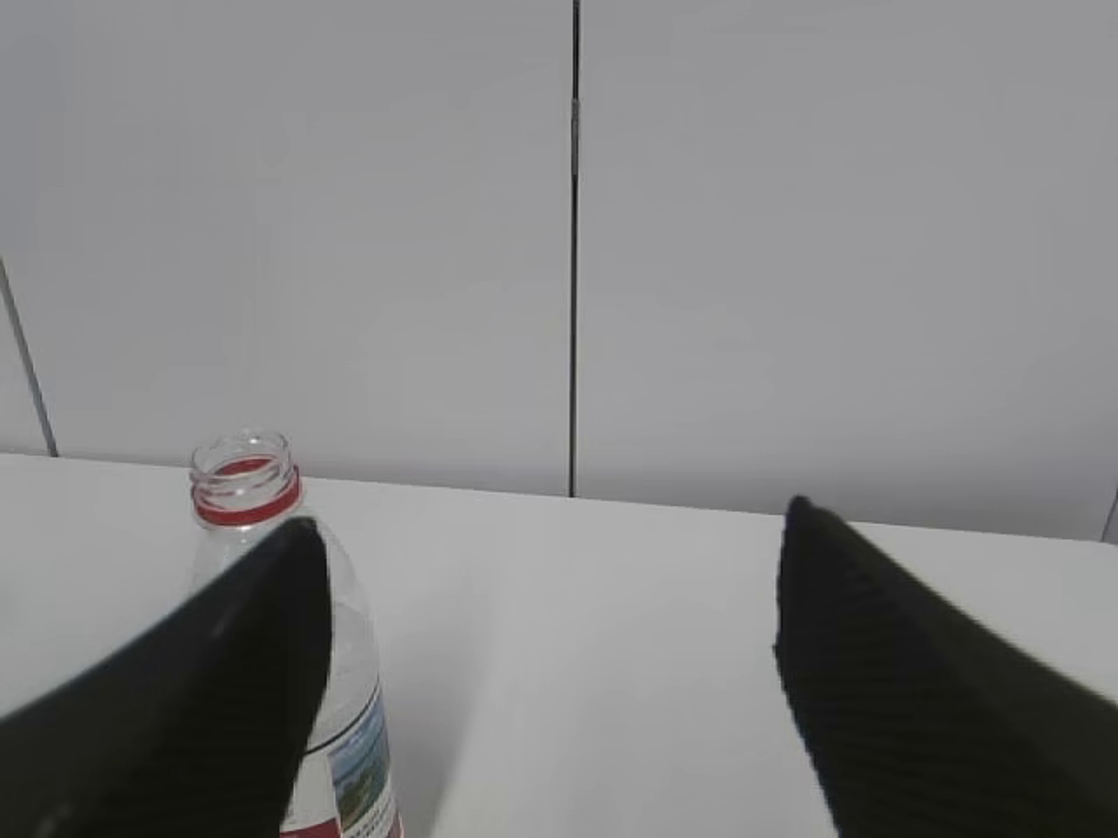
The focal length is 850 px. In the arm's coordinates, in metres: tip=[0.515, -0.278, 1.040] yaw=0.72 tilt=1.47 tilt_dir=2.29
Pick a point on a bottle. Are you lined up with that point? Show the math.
Bottle: pixel (351, 657)
Spot straight below the gripper: below the image
Gap right in the image ≈ -0.061 m
Gap up in the image ≈ 0.116 m
Image right, in the arm's axes = (cos(yaw), sin(yaw)) = (cos(0.72), sin(0.72)) = (0.752, 0.659)
Image up, in the arm's axes = (-sin(yaw), cos(yaw)) = (-0.659, 0.752)
Move = gap right × image right + gap up × image up = -0.061 × (0.752, 0.659) + 0.116 × (-0.659, 0.752) = (-0.122, 0.047) m
Target = tip + move = (0.515, -0.278) + (-0.122, 0.047) = (0.393, -0.231) m
Distance to move = √((-0.122)² + 0.047²) = 0.131 m
Lined up (within 0.02 m)? 0.131 ≥ 0.02, so no
